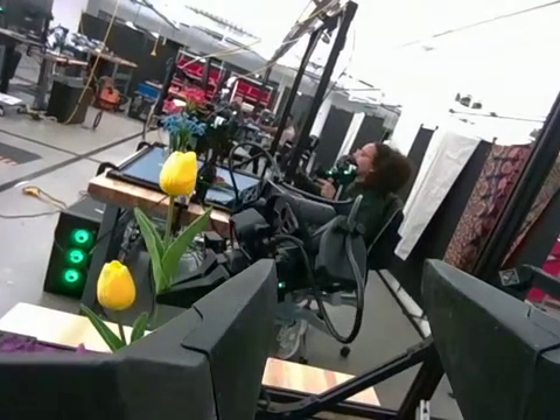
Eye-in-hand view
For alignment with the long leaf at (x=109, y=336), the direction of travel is left.
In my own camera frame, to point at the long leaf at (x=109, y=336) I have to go down.
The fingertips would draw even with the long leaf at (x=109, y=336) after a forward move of 22.0 cm.
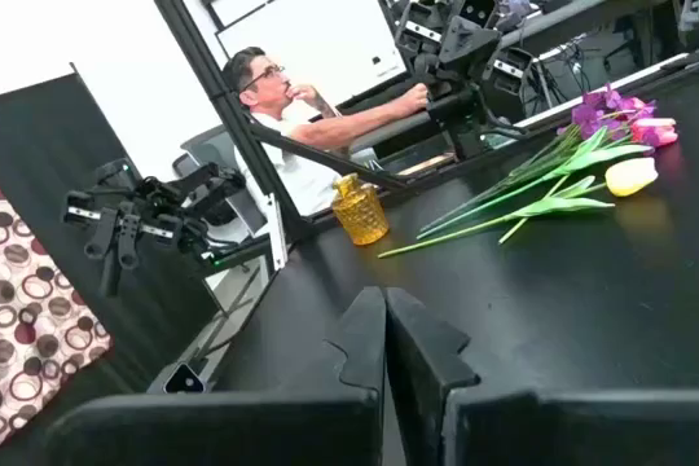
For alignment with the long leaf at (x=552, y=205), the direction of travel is right.
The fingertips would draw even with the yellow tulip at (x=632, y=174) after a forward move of 32.4 cm.
